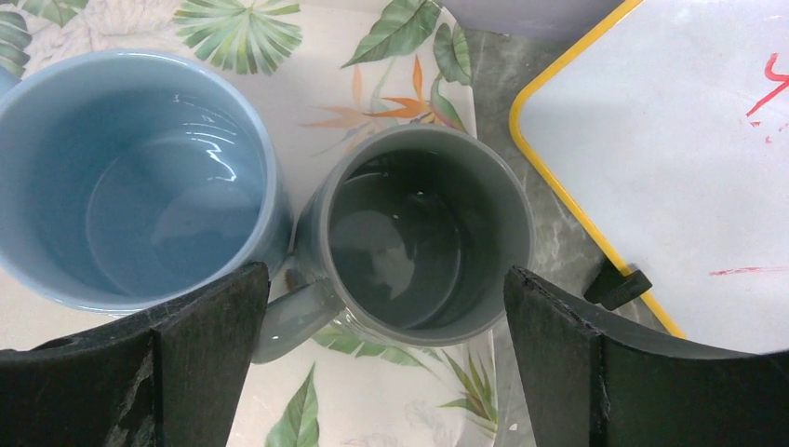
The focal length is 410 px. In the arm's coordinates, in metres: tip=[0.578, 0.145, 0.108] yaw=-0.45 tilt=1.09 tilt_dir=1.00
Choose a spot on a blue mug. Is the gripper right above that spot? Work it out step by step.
Blue mug: pixel (130, 177)
Spot straight below the gripper: (359, 284)
Offset right in the picture ≈ -0.115 m
Offset up in the picture ≈ 0.050 m
Picture right, in the arm's axes = (cos(yaw), sin(yaw)) = (cos(-0.45), sin(-0.45)) = (0.900, -0.435)
Picture up, in the arm's axes = (-sin(yaw), cos(yaw)) = (0.435, 0.900)
Move = offset right × picture right + offset up × picture up = -0.115 × (0.900, -0.435) + 0.050 × (0.435, 0.900) = (-0.082, 0.095) m
Goal = tip + move = (0.578, 0.145) + (-0.082, 0.095) = (0.496, 0.240) m
Length of the move = √((-0.082)² + 0.095²) = 0.125 m
Lined up (within 0.02 m)? 0.125 ≥ 0.02, so no
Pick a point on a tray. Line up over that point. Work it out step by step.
Tray: pixel (465, 88)
Spot straight below the gripper: (359, 284)
Offset right in the picture ≈ 0.066 m
Offset up in the picture ≈ 0.127 m
Picture right, in the arm's axes = (cos(yaw), sin(yaw)) = (cos(-0.45), sin(-0.45)) = (0.900, -0.435)
Picture up, in the arm's axes = (-sin(yaw), cos(yaw)) = (0.435, 0.900)
Move = offset right × picture right + offset up × picture up = 0.066 × (0.900, -0.435) + 0.127 × (0.435, 0.900) = (0.115, 0.086) m
Goal = tip + move = (0.578, 0.145) + (0.115, 0.086) = (0.693, 0.231) m
Length of the move = √(0.115² + 0.086²) = 0.144 m
Lined up to begin with (within 0.02 m)? 0.144 ≥ 0.02, so no
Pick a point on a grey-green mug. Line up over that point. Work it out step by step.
Grey-green mug: pixel (423, 242)
Spot straight below the gripper: (359, 284)
Offset right in the picture ≈ 0.039 m
Offset up in the picture ≈ 0.025 m
Picture right, in the arm's axes = (cos(yaw), sin(yaw)) = (cos(-0.45), sin(-0.45)) = (0.900, -0.435)
Picture up, in the arm's axes = (-sin(yaw), cos(yaw)) = (0.435, 0.900)
Move = offset right × picture right + offset up × picture up = 0.039 × (0.900, -0.435) + 0.025 × (0.435, 0.900) = (0.046, 0.006) m
Goal = tip + move = (0.578, 0.145) + (0.046, 0.006) = (0.624, 0.151) m
Length of the move = √(0.046² + 0.006²) = 0.046 m
Lined up to begin with (within 0.02 m)? 0.046 ≥ 0.02, so no
